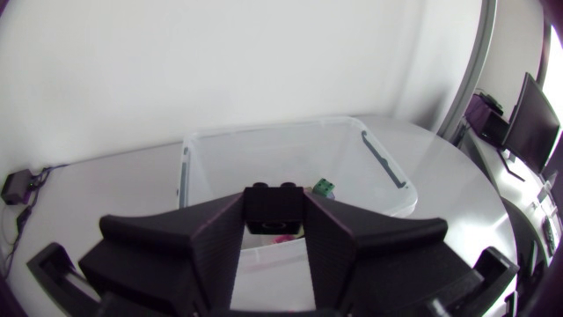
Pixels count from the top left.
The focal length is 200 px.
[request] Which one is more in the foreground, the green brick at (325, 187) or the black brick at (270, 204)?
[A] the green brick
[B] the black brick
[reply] B
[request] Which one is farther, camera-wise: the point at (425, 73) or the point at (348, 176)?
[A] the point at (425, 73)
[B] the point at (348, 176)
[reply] A
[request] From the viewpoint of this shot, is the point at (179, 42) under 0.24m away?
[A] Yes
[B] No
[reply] B
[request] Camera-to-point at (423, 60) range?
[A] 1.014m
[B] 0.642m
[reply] B
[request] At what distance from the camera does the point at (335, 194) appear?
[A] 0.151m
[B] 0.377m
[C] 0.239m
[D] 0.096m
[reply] B
